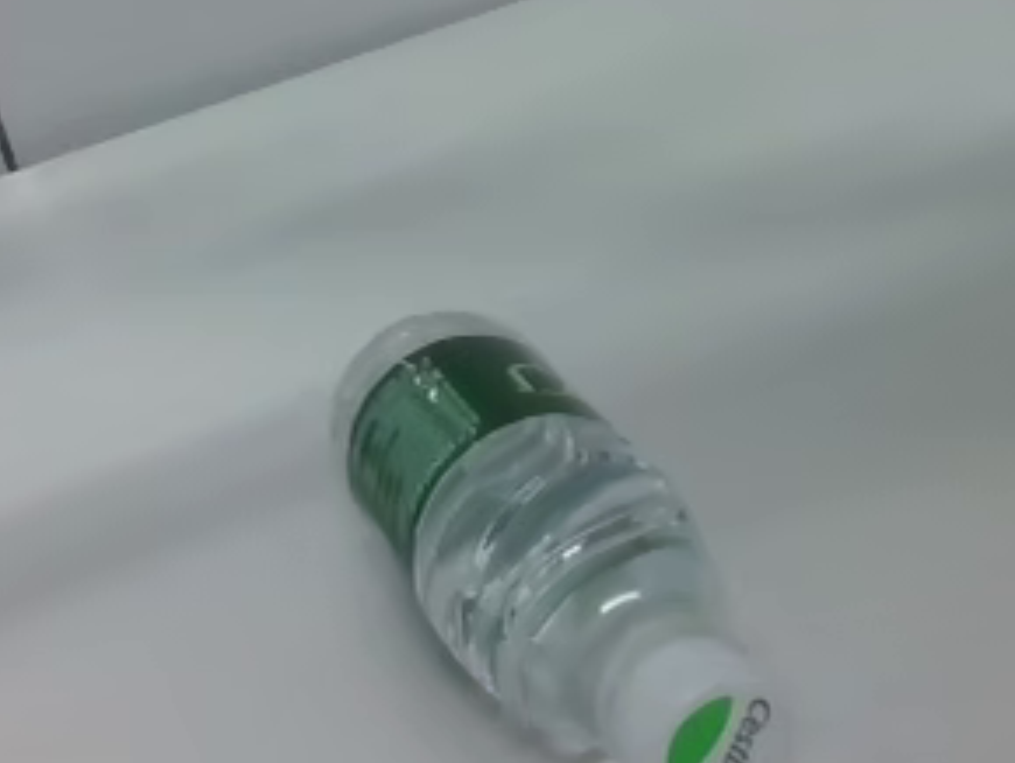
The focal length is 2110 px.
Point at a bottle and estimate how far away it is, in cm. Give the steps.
Pixel: (547, 558)
Edge pixels: (465, 675), (666, 480)
Size in the image = sqrt((666 - 465)^2 + (675 - 480)^2) = 280 px
Real size ≈ 6.0 cm
Depth = focal length * real size / size in the image = 2110 * 6.0 / 280 = 45.2 cm
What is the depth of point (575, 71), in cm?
87.6
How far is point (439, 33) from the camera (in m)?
0.96
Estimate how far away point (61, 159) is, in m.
0.91
